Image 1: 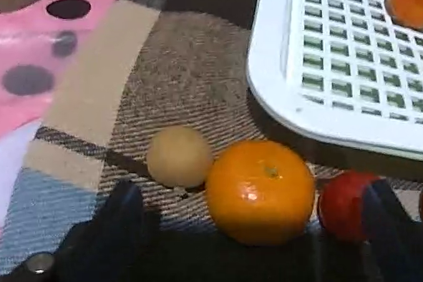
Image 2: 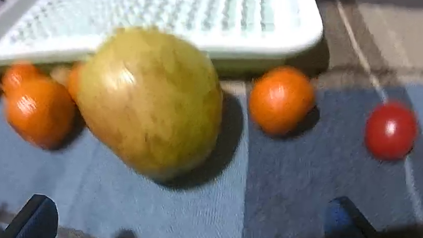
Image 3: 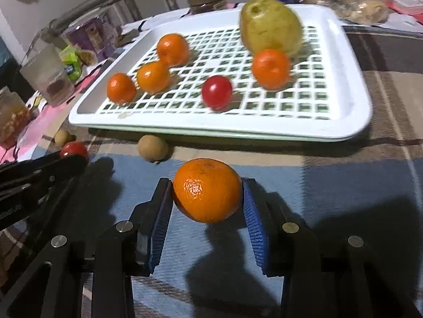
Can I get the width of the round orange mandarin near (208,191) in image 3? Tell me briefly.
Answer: It's about 0.036m across.
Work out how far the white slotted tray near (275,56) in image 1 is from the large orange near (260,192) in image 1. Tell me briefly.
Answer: I get 0.065m.
